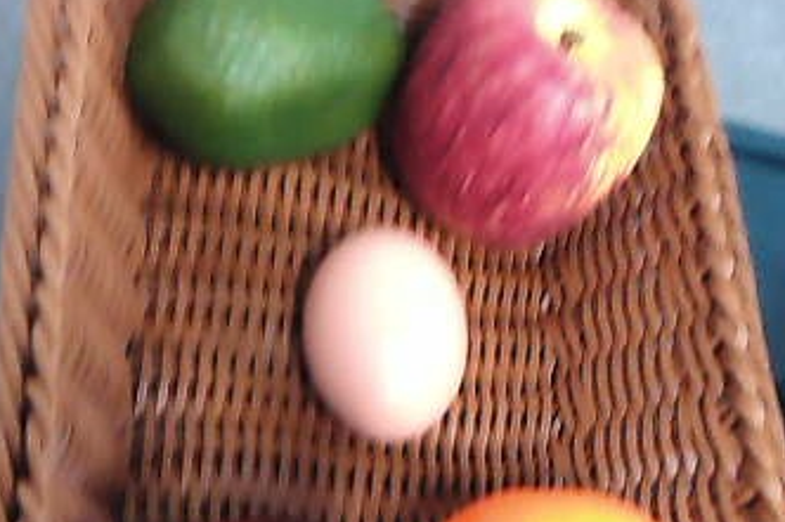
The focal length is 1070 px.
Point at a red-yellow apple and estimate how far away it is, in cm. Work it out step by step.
Location: (535, 81)
Edges: (419, 46), (626, 173)
Apparent span = sqrt((626 - 419)^2 + (173 - 46)^2) = 243 px
Physical span: about 6.7 cm
Depth = focal length * physical span / apparent span = 1070 * 6.7 / 243 = 29.5 cm
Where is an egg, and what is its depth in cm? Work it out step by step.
Location: (384, 312)
Edges: (385, 227), (385, 440)
Apparent span = 440 - 227 = 213 px
Physical span: about 5.7 cm
Depth = focal length * physical span / apparent span = 1070 * 5.7 / 213 = 28.6 cm
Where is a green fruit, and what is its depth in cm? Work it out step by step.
Location: (268, 57)
Edges: (128, 80), (402, 38)
Apparent span = sqrt((402 - 128)^2 + (80 - 38)^2) = 277 px
Physical span: about 7.5 cm
Depth = focal length * physical span / apparent span = 1070 * 7.5 / 277 = 29.0 cm
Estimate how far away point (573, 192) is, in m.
0.294
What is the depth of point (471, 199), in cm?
30.0
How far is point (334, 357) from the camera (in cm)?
27.2
